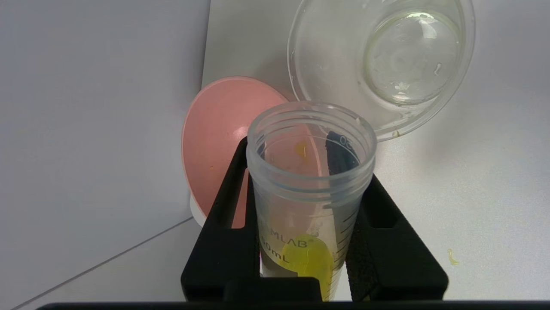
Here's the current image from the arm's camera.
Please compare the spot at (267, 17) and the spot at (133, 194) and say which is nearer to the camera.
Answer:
spot at (267, 17)
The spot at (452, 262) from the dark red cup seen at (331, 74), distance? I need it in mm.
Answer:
dark red cup not found
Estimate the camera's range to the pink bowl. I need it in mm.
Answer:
280
